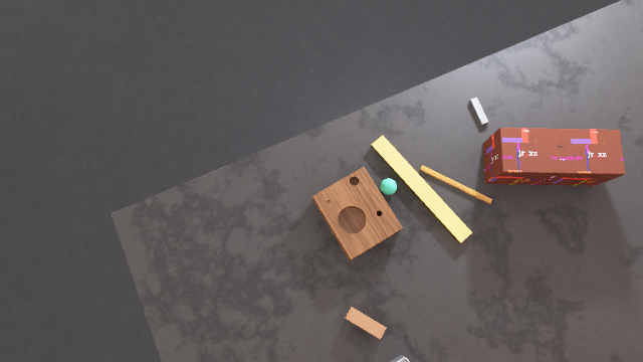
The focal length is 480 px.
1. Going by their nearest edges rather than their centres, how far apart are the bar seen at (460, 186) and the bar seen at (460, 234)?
0.011 metres
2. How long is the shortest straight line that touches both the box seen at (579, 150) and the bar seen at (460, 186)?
0.020 metres
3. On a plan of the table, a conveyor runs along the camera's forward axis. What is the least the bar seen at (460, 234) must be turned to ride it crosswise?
50°
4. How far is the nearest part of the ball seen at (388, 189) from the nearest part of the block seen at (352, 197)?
0.008 metres
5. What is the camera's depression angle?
77°
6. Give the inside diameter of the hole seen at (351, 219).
0.045 metres
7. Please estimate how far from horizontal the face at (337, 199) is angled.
0°
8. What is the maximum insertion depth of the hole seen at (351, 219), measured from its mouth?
0.016 metres
